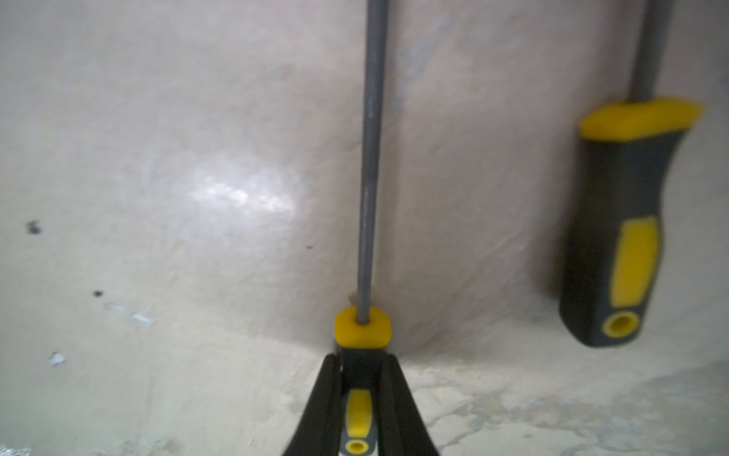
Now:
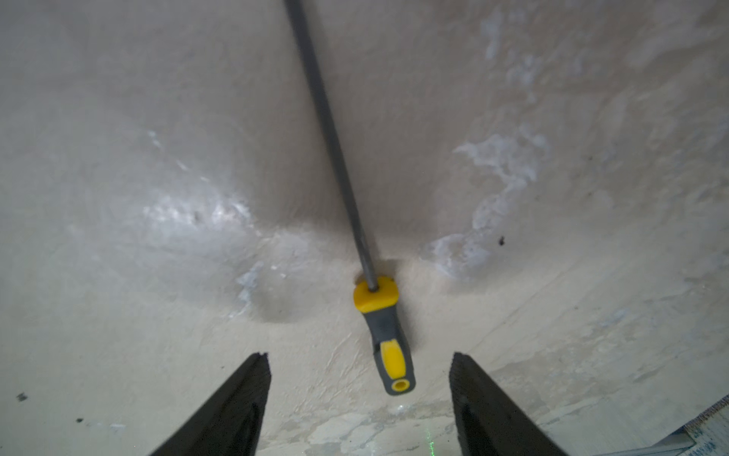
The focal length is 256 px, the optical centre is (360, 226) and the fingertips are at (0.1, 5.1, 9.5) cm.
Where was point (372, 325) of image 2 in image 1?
[623, 175]
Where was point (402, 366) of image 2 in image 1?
[642, 282]
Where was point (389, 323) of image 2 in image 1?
[654, 180]
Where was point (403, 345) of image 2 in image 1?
[659, 237]
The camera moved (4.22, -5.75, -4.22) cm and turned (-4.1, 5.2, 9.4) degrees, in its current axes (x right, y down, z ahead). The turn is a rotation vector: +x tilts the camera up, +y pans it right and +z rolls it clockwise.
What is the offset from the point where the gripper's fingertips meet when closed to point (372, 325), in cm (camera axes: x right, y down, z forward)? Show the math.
In image 1: (623, 175)
Lens distortion: small
Corrected for the turn = (623, 175) rotated by (4.1, -5.2, -9.4) degrees = (572, 122)
Disparity in y = 122 - 325 = -203 px
Pixels from centre = 122 - 226 = -104 px
Depth = (focal length * move down - pixels from centre * move ahead) / disparity = (256 * (-5.75) - (-104) * (-4.22)) / (-203) = (-1472 - 438.88) / (-203) = -1910.88 / (-203) = 9.4 cm
Right of the camera ~ 0.5 cm
Down from the camera ~ 3.4 cm
From the fingertips = (right, down, depth) - fingertips = (0.5, 3.4, 9.4) - (0.1, 5.1, 9.5) = (0.4, -1.7, -0.1) cm
Between the fingers? maybe
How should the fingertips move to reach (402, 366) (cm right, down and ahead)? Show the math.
In image 1: (642, 282)
Lens distortion: small
Corrected for the turn = (642, 282) rotated by (4.1, -5.2, -9.4) degrees = (597, 219)
Disparity in x = 597 - 402 = 195 px
Pixels from centre = 597 - 360 = 237 px
Depth = (focal length * move right - pixels from centre * move ahead) / disparity = (256 * 4.22 - 237 * (-4.22)) / 195 = (1080.32 - (-1000.14)) / 195 = 2080.46 / 195 = 10.7 cm
Right of the camera ~ 1.8 cm
Down from the camera ~ 5.4 cm
From the fingertips = (right, down, depth) - fingertips = (1.8, 5.4, 10.7) - (0.1, 5.1, 9.5) = (1.7, 0.3, 1.2) cm
Between the fingers? maybe
